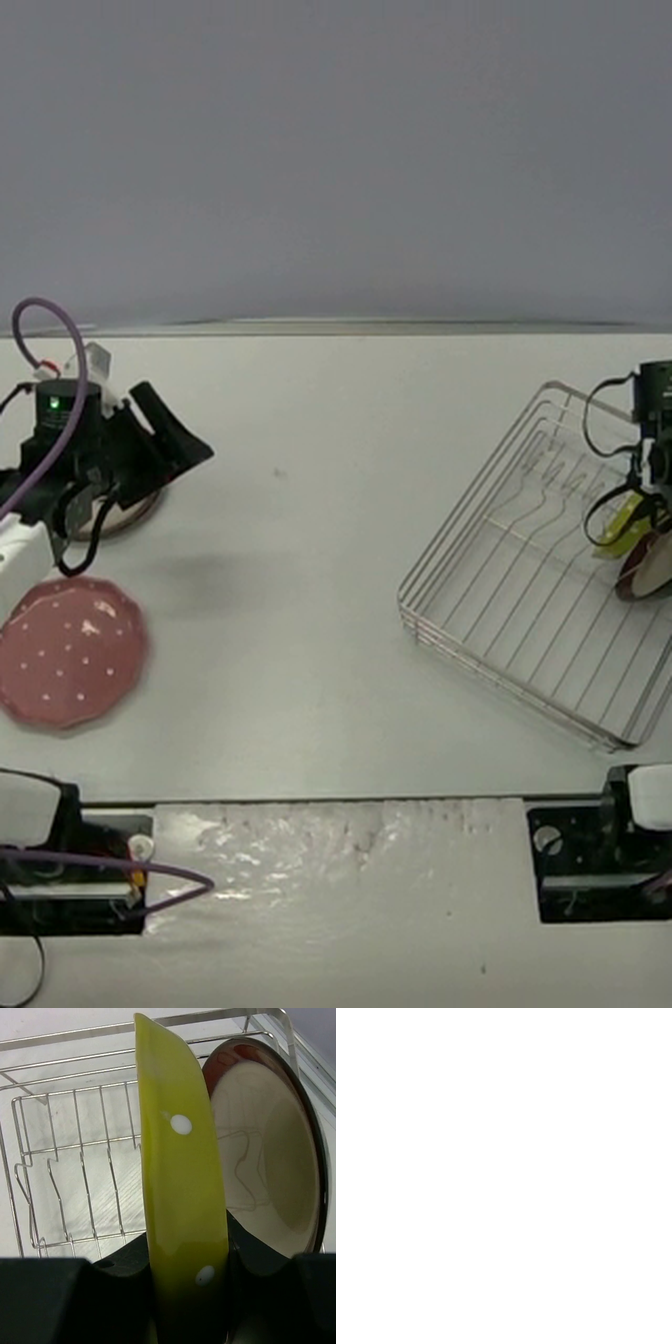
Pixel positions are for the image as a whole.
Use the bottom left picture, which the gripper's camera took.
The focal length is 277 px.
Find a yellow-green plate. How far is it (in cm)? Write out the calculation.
Pixel: (180, 1169)
Opposite edges: (142, 1181), (222, 1174)
Apparent span = √((222 - 142)² + (1181 - 1174)²) = 80 px
Real span ≈ 2.5 cm
Depth = focal length × real span / apparent span = 277 × 2.5 / 80 = 8.7 cm
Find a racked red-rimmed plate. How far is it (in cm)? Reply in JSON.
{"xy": [270, 1148], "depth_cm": 19.0}
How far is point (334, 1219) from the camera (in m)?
0.34
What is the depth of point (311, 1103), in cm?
14.2
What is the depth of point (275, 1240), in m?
0.19
